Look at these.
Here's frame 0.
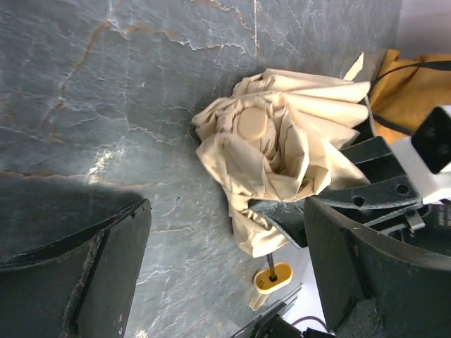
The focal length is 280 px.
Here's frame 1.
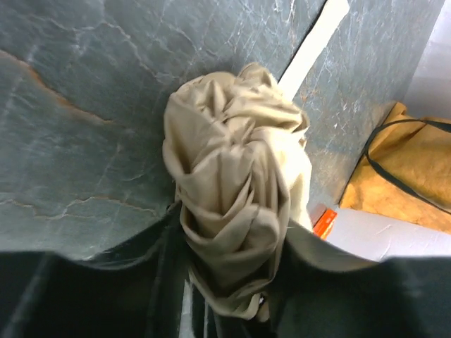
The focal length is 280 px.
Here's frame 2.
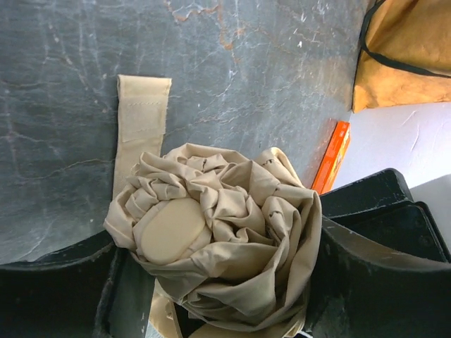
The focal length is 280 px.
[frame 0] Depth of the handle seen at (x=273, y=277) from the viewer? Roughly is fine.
The depth is 38 centimeters.
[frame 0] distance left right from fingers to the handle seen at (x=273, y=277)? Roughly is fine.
Roughly 6 centimeters to the right for the handle seen at (x=273, y=277).
